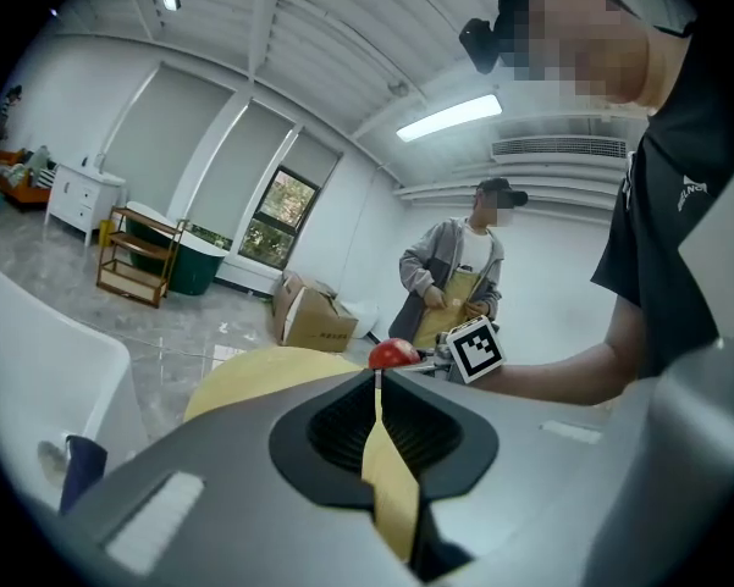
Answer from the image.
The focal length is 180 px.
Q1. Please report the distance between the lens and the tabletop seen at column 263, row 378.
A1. 0.4 metres

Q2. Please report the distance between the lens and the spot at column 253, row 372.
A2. 0.4 metres

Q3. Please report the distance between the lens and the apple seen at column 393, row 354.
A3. 0.3 metres

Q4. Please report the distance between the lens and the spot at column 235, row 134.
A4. 1.7 metres

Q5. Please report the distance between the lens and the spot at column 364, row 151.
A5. 2.4 metres

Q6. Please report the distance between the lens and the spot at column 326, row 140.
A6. 2.3 metres

